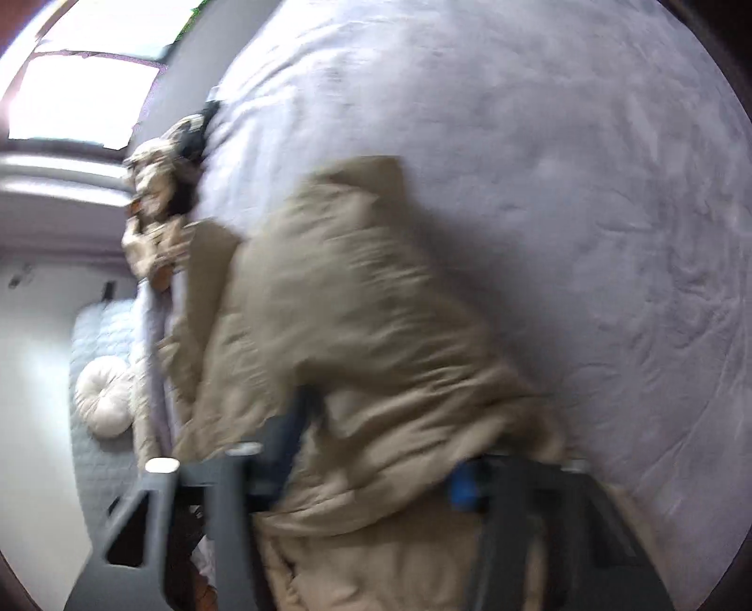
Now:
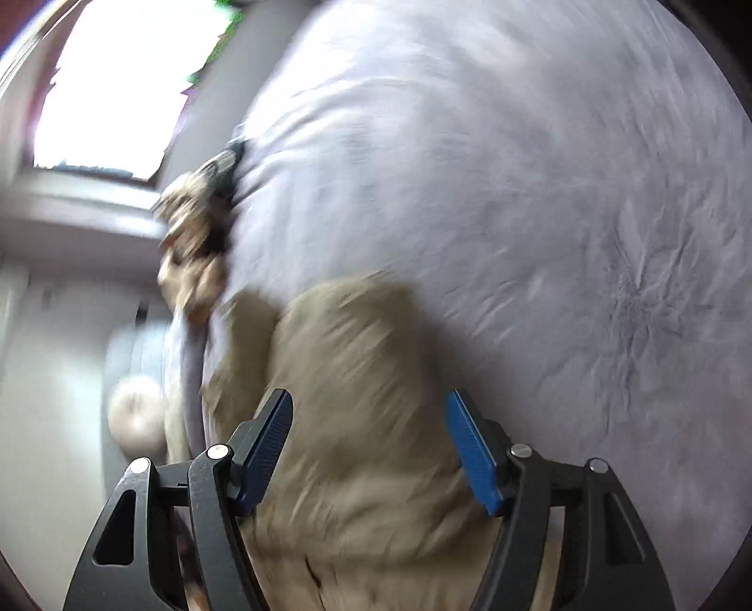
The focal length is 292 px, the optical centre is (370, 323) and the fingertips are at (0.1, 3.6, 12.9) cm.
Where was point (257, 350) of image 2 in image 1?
[213, 279]
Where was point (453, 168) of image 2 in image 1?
[439, 75]
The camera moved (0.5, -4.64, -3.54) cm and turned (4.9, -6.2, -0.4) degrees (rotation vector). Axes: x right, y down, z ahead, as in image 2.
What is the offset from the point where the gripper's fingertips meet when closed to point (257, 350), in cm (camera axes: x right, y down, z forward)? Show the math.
Match in image 1: (213, 279)
Lens distortion: too large to triangulate
Depth ≈ 29.9 cm
Right of the camera ≈ -12.2 cm
Down from the camera ≈ 2.9 cm
Offset = (right, down, depth) - fingertips = (-12.2, 2.9, 29.9) - (0.1, 3.6, 12.9) = (-12.3, -0.7, 17.0) cm
Would closing now pinch that exact spot? no
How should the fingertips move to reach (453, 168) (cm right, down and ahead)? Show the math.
Match in image 1: (439, 75)
Lens distortion: too large to triangulate
Depth ≈ 18.7 cm
Right of the camera ≈ 6.1 cm
Down from the camera ≈ -11.5 cm
Offset = (right, down, depth) - fingertips = (6.1, -11.5, 18.7) - (0.1, 3.6, 12.9) = (6.0, -15.1, 5.8) cm
Would closing now pinch that exact spot? no
